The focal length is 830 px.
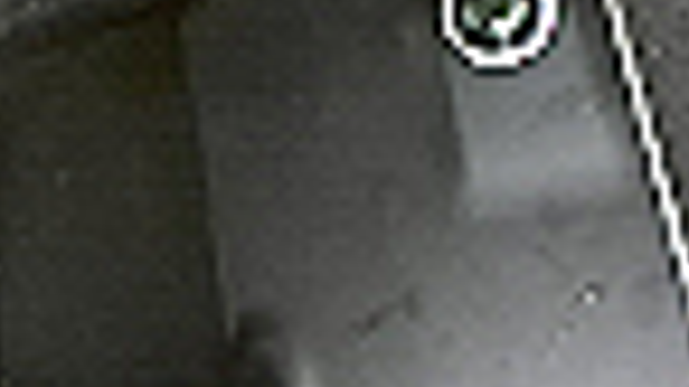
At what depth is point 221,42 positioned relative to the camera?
1.525 ft

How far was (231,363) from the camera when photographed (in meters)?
0.45

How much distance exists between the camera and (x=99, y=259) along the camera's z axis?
0.51 m

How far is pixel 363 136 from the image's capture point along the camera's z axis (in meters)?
0.44

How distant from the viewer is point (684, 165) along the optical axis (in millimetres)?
683

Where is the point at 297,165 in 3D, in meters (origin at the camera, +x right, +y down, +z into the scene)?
(-0.027, -0.016, 0.451)

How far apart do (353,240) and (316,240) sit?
2.1 cm

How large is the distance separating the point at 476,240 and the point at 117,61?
10.29 inches

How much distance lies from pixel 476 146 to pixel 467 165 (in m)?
0.01

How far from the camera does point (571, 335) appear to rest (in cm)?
41.8

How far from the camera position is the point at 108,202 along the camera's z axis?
0.51 m

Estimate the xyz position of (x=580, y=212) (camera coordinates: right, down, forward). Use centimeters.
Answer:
(11.4, 0.9, 41.8)

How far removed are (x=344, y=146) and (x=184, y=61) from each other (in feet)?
0.45

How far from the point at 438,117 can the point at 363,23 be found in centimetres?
6.6

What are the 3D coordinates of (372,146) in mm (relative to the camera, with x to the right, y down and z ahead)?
(14, -26, 442)

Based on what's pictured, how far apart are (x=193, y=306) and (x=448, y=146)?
0.18 m

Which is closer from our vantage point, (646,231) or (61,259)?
(646,231)

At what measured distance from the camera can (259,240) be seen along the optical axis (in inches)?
17.88

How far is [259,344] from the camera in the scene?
0.45 metres
